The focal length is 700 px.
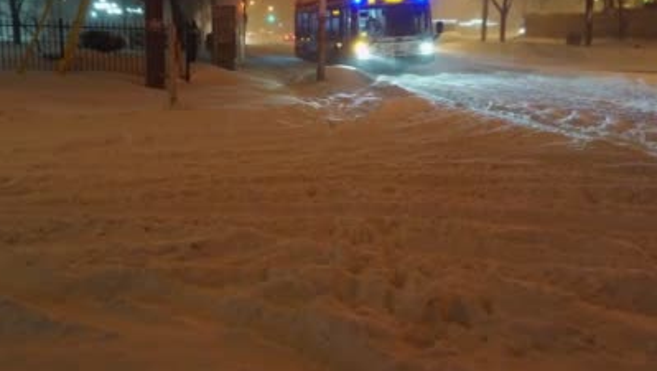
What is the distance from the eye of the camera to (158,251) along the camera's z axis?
5.36 metres

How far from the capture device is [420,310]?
459 cm

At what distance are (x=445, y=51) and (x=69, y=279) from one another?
41.1 metres

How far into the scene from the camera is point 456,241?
19.2ft

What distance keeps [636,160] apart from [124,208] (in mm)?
6160

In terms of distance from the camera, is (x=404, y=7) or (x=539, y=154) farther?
(x=404, y=7)

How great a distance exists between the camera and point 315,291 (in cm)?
477

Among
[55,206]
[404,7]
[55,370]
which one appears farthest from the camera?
[404,7]

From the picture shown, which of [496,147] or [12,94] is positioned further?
[12,94]

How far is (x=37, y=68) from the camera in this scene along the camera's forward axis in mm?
19112

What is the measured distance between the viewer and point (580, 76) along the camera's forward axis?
960 inches

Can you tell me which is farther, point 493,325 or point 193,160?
point 193,160

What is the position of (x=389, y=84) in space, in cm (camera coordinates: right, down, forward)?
(153, -253, 1769)

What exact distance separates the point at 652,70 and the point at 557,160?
2281 centimetres

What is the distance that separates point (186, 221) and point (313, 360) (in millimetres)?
2437

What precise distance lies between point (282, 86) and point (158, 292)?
15.0 m

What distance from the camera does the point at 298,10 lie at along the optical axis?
36.8 metres

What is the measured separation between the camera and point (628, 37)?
48.1m

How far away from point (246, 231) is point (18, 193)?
254cm

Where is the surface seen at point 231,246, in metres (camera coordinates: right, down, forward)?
(-0.77, 0.48, 5.54)

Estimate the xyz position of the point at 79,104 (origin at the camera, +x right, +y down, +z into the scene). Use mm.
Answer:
(-4613, -1495, 12766)

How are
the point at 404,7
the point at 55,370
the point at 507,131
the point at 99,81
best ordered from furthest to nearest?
1. the point at 404,7
2. the point at 99,81
3. the point at 507,131
4. the point at 55,370

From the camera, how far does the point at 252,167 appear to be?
8.23 metres
